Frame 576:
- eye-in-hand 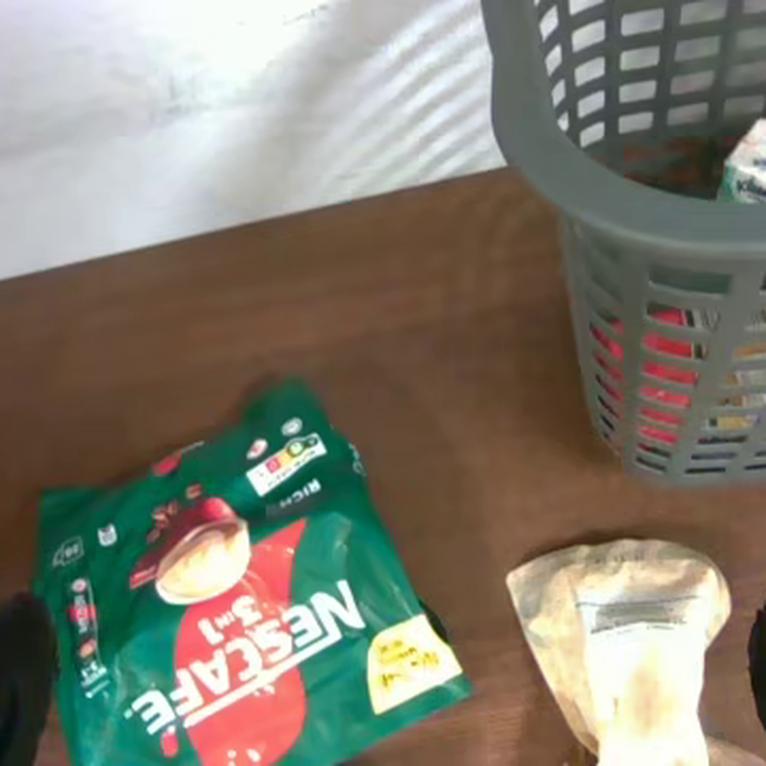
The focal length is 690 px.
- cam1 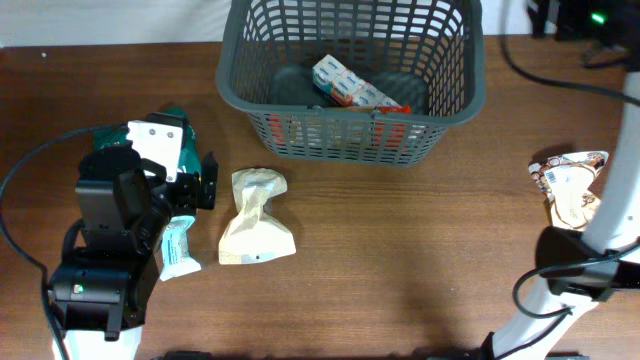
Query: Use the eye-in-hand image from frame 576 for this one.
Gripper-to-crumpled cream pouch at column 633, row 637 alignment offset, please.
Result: 4 in to the right and 7 in down.
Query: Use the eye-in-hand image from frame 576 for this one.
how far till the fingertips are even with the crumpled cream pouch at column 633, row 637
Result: About 7 in.
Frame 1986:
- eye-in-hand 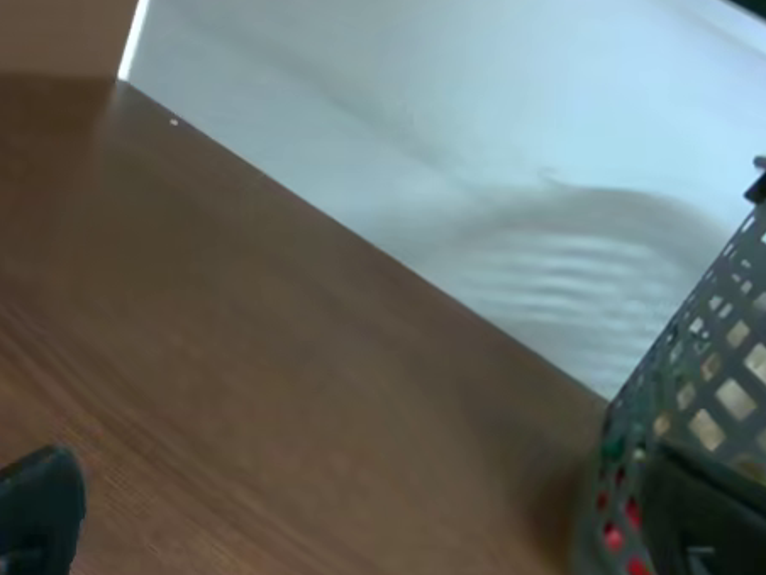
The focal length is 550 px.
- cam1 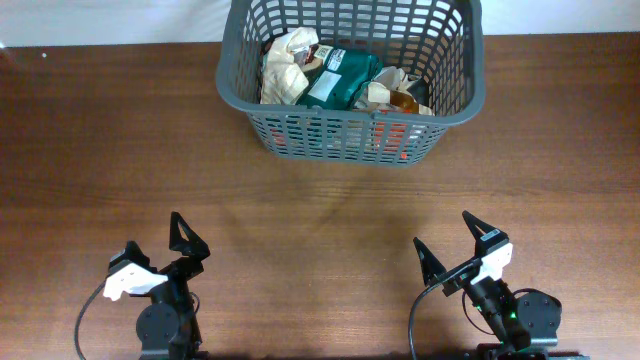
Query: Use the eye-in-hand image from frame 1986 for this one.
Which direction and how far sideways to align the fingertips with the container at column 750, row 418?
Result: 7 in to the right.
